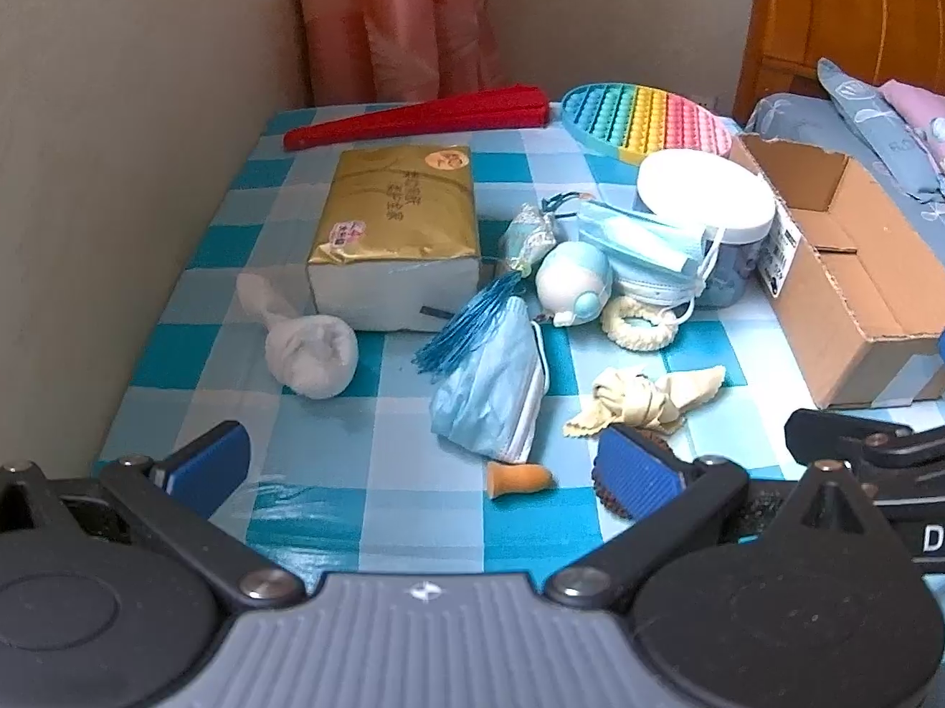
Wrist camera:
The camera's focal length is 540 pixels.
Q: Which word wrongly describes where the red fan is relative to the blue face mask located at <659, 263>, right or left?
A: Right
Q: Rotate this picture by 180°. Which side is the red fan on relative to the blue face mask, right or left?
A: Right
Q: Which side of the knotted yellow cloth located at <628, 399> would you tap to send it toward the middle of the picture, left or right?
A: Right
Q: To push the knotted yellow cloth located at <628, 399> aside, should the gripper travel along the left or right part of the frame?
A: Right
